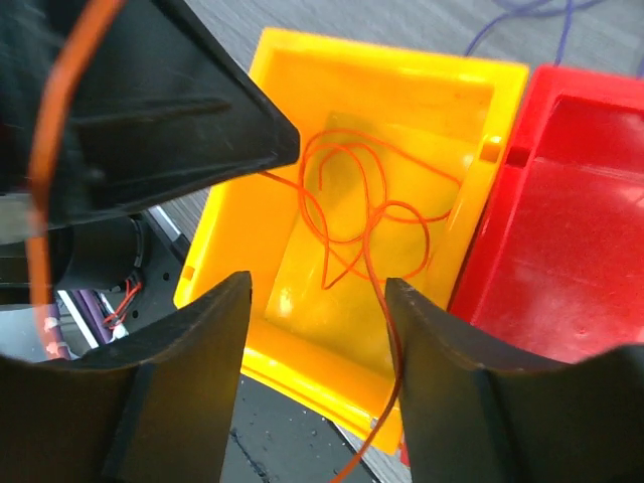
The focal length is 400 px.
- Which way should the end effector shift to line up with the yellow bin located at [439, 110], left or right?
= right
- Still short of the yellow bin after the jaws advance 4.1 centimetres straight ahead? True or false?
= true
